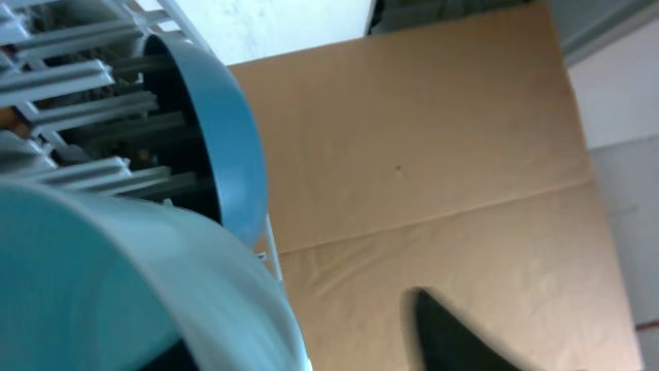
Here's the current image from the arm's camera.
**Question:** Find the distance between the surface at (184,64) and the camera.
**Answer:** 21.9 centimetres

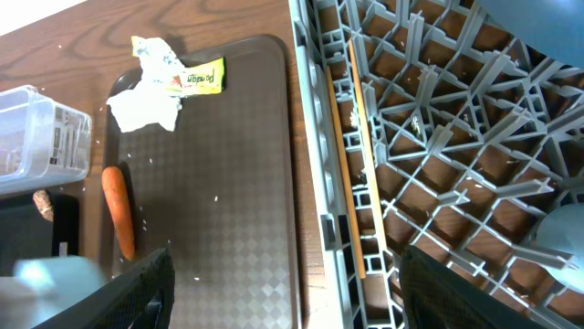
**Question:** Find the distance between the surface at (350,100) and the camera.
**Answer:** 34.9 centimetres

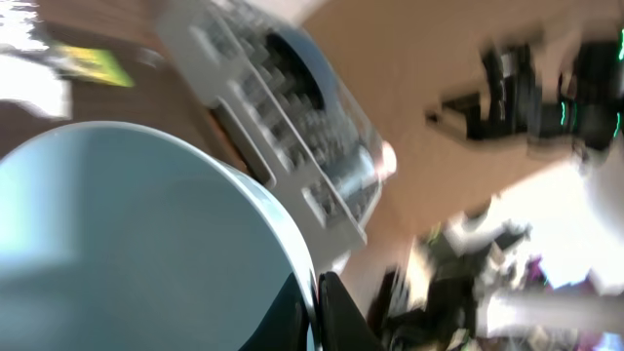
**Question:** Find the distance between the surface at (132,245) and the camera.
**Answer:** 13.3 centimetres

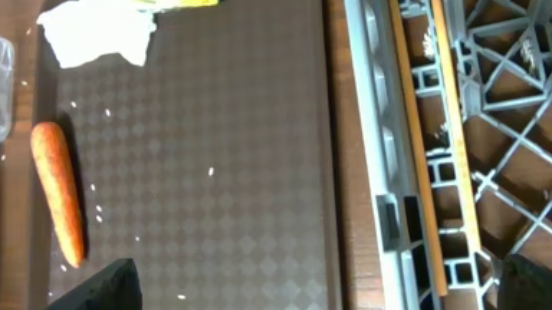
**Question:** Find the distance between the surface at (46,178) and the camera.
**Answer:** 44.4 centimetres

